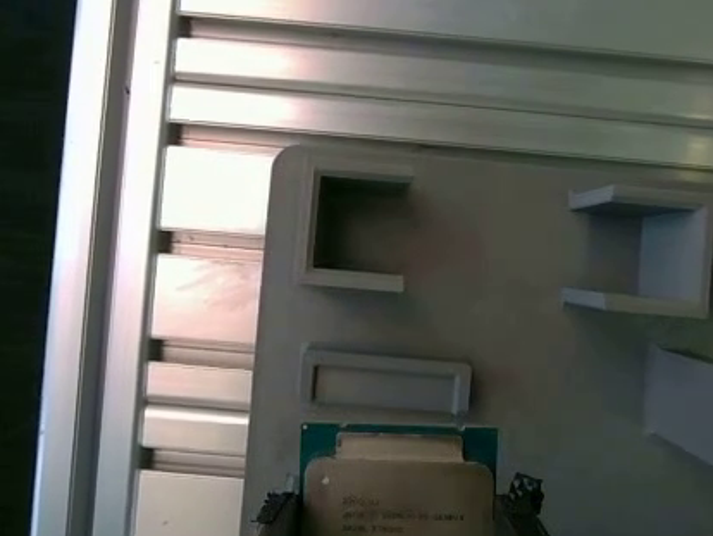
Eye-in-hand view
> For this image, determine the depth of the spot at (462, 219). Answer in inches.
9.6 inches
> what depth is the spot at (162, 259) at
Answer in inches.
9.8 inches
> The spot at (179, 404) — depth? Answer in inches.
10.0 inches
